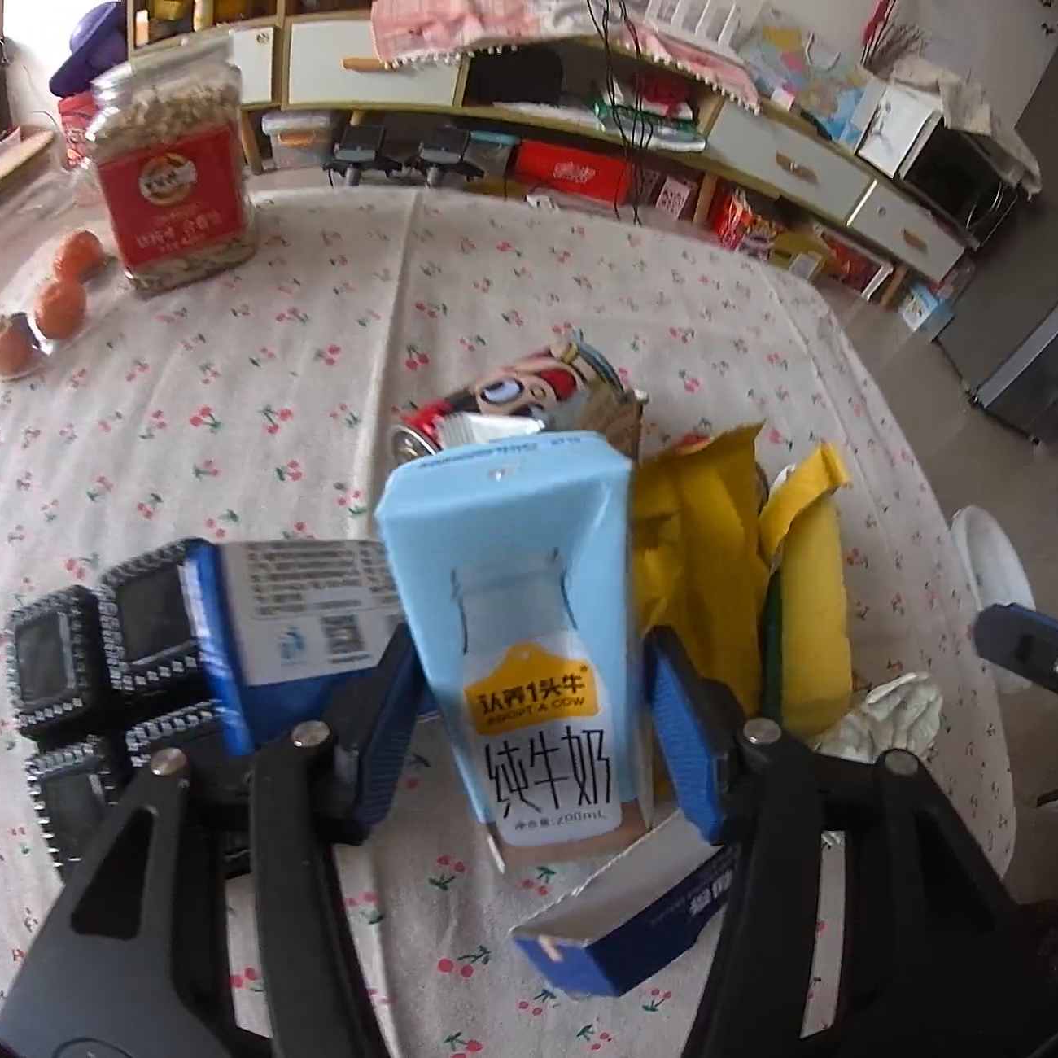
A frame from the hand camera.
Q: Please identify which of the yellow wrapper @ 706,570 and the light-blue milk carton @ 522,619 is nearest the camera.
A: I'd say the light-blue milk carton.
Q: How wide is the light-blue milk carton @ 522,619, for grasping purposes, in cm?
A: 4.5 cm, roughly.
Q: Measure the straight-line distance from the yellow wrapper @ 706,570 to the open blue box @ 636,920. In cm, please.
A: ~10.4 cm
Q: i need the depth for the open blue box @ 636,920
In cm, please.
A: It's roughly 9.8 cm from the lens.
